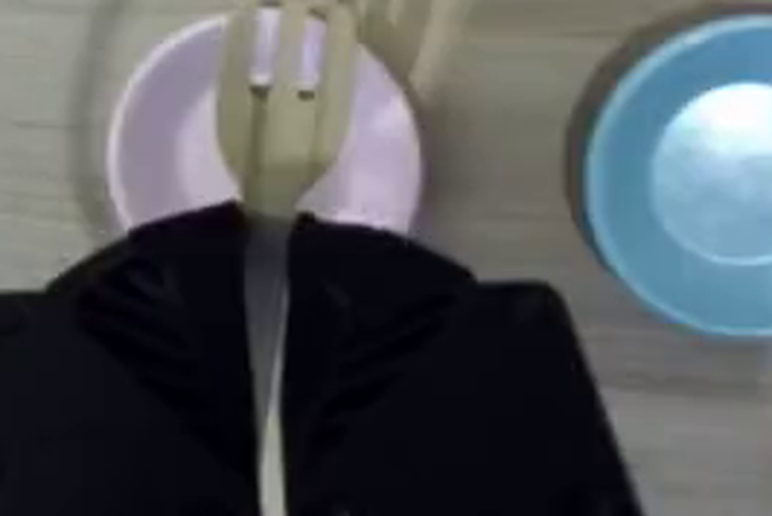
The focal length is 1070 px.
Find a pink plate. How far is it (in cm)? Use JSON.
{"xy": [170, 176], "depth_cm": 27.5}
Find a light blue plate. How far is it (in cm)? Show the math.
Position in the image: (758, 144)
Opposite edges: (757, 16), (757, 336)
Span in pixels = 336 - 16 = 320 px
Physical span ≈ 7.8 cm
Distance = focal length · physical span / span in pixels = 1070 · 7.8 / 320 = 26.1 cm
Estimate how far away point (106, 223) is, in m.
0.286
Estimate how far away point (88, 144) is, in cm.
28.3
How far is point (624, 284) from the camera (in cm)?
26.3
